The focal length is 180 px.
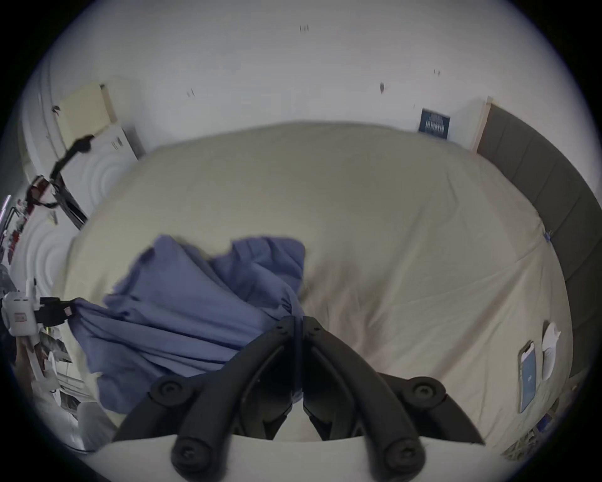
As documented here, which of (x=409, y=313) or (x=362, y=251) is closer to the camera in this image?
(x=409, y=313)

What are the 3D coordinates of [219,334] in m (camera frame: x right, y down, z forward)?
(-0.099, 0.113, 0.183)

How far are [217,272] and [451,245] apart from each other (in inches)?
15.33

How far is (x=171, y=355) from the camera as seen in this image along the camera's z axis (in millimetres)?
163

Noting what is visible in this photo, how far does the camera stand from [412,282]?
8.55 inches

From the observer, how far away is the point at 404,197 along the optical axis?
0.319 meters

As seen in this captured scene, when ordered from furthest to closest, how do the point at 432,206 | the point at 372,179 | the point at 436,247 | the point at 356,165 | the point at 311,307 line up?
1. the point at 356,165
2. the point at 372,179
3. the point at 432,206
4. the point at 436,247
5. the point at 311,307

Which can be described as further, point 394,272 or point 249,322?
point 394,272

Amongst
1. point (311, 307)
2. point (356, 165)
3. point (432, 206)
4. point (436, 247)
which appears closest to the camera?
point (311, 307)

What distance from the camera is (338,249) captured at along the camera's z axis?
26.0 cm

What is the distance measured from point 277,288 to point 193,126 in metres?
1.100

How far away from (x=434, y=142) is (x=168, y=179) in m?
1.034

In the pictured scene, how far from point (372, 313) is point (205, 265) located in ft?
0.797

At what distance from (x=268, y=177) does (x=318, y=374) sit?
0.391 m

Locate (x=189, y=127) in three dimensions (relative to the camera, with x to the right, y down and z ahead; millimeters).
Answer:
(-662, -675, 781)

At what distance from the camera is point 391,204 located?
308 millimetres

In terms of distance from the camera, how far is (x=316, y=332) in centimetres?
8.5

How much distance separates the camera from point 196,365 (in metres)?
0.159

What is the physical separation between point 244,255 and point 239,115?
0.852 metres

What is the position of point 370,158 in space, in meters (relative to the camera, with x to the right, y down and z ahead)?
(0.185, -0.219, 0.419)

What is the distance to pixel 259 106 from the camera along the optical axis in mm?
694

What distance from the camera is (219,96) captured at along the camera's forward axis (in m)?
0.648

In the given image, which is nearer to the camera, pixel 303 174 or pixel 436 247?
pixel 436 247
